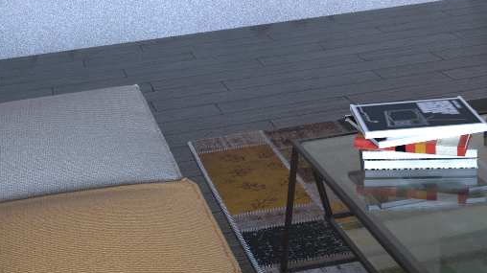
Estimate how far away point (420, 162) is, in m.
1.997
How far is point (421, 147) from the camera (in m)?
1.964
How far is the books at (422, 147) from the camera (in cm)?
200.4
